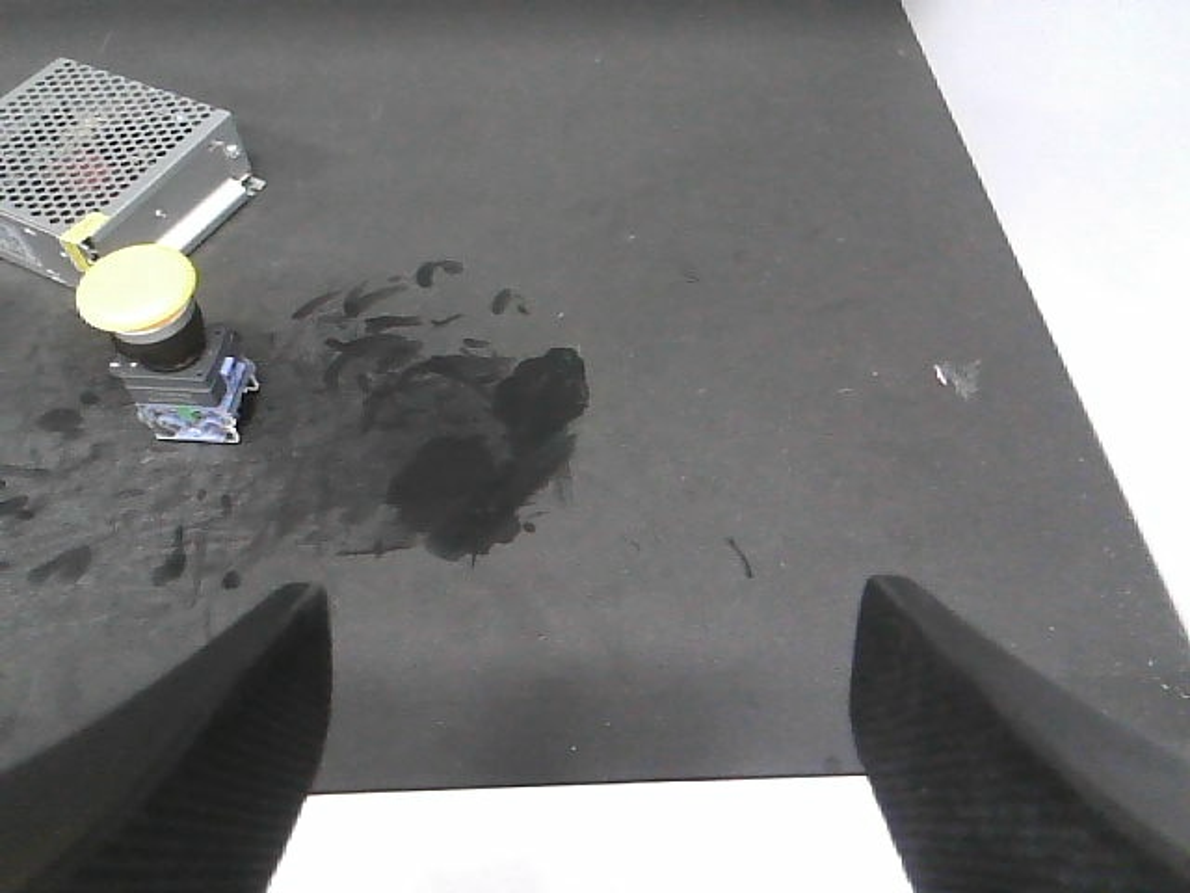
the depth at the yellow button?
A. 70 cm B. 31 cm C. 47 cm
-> B
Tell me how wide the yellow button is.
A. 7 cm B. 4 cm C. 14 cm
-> B
